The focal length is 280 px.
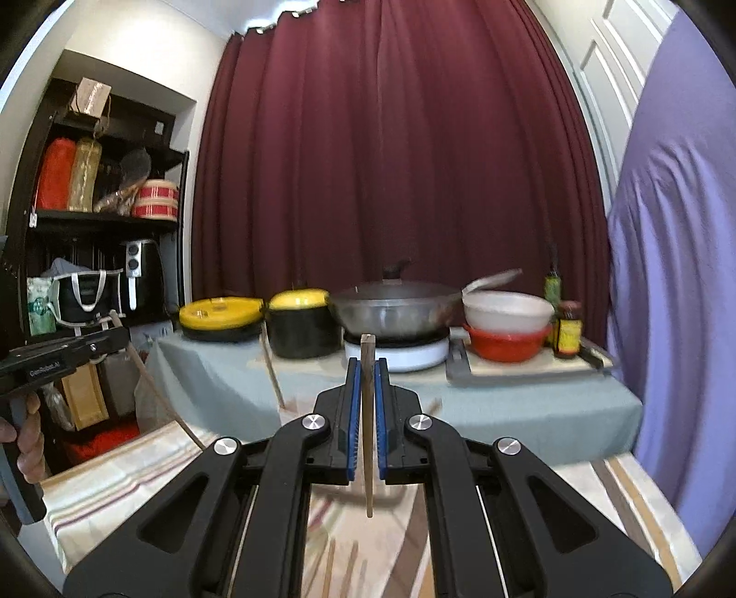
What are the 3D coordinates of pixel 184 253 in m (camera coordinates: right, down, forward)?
(-0.839, -0.200, 1.084)

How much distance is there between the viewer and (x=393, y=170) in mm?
947

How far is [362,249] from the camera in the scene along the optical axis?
1081mm

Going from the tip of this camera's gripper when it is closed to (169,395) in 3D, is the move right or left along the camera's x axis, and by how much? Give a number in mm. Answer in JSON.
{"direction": "left", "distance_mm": 621}

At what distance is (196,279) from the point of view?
116.4 centimetres

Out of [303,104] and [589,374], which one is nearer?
[589,374]

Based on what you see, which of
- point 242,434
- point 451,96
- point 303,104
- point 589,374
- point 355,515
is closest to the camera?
point 355,515

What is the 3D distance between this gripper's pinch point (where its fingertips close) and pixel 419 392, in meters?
0.450

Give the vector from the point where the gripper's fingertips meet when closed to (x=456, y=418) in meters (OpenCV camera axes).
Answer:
(0.155, 0.181, 0.329)

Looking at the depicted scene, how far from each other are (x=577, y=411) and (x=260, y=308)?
0.917 m

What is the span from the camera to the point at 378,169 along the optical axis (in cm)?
96.6

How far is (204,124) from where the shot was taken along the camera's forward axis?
1.105 meters

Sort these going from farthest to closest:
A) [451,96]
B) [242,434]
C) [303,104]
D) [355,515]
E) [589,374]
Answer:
1. [303,104]
2. [451,96]
3. [242,434]
4. [589,374]
5. [355,515]

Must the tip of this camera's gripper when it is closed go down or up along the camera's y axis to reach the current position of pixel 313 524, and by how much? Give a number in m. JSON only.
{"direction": "down", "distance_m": 0.278}

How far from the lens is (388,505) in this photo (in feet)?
1.092

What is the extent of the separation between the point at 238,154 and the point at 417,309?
1.163 meters

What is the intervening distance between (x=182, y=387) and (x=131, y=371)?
304mm

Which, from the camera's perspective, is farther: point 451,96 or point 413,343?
point 451,96

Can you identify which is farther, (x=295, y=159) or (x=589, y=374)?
(x=295, y=159)

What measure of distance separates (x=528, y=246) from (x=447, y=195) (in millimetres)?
340

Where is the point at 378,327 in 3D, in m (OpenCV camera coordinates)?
(0.019, 0.060, 0.564)

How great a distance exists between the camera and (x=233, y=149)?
1.121 m

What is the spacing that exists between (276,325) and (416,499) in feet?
1.761

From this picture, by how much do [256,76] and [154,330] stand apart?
4.434ft

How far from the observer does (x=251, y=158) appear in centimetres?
113.9

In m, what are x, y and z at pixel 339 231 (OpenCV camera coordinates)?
(-0.114, -0.252, 1.066)

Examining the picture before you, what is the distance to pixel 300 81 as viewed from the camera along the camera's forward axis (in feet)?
3.415
